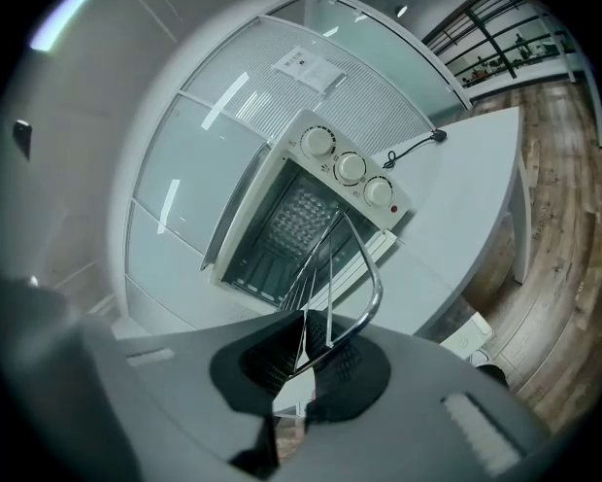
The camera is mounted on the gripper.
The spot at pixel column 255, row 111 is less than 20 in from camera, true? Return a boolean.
false
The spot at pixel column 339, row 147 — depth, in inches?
~7.4 in
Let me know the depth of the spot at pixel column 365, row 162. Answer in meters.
~0.195 m
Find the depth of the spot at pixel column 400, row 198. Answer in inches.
~8.4 in
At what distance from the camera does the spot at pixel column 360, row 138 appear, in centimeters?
~86.9 cm
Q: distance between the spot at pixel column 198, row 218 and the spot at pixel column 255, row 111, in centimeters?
~90.6 cm
